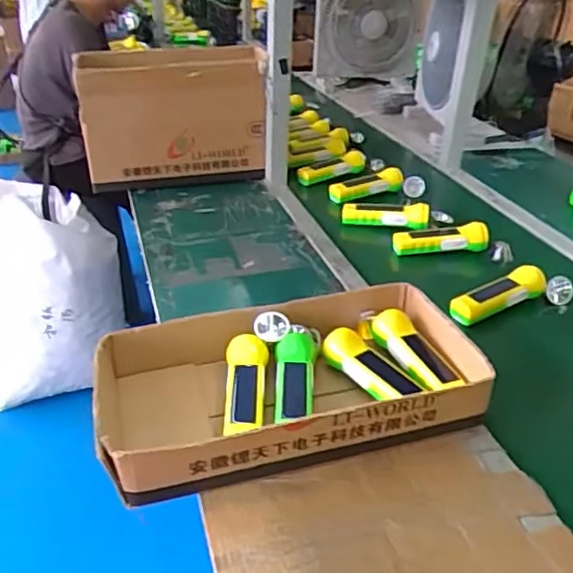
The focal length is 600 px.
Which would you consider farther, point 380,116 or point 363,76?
point 363,76

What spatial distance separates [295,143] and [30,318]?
0.855 metres

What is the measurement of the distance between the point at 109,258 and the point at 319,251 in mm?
841

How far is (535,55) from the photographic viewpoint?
187.4cm

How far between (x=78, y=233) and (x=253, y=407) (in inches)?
42.31

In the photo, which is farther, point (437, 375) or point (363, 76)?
point (363, 76)

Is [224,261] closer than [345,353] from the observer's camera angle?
No

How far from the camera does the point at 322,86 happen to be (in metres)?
2.021

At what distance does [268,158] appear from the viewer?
1294 millimetres

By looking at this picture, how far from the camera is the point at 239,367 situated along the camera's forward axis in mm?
722

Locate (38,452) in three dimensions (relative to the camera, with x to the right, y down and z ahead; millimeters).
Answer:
(-681, 454, 1643)

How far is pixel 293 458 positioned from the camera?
620 mm

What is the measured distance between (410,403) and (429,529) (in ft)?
0.403

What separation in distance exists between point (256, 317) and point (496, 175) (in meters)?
0.964

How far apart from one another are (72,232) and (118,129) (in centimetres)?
50.3

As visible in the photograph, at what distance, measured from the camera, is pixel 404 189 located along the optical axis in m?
1.277

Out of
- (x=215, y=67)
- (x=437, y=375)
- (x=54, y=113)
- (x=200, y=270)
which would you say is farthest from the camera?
(x=54, y=113)

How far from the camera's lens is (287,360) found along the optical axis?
0.726m

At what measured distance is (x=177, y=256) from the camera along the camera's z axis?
1026 millimetres

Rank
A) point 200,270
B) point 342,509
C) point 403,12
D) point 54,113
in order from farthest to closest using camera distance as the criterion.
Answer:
1. point 403,12
2. point 54,113
3. point 200,270
4. point 342,509

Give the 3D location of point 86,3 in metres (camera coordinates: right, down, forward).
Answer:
(-0.592, -0.836, 1.771)

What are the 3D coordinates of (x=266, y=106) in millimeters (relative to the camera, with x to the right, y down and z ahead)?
(-42, -367, 1225)

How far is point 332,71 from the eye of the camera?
2.070 meters
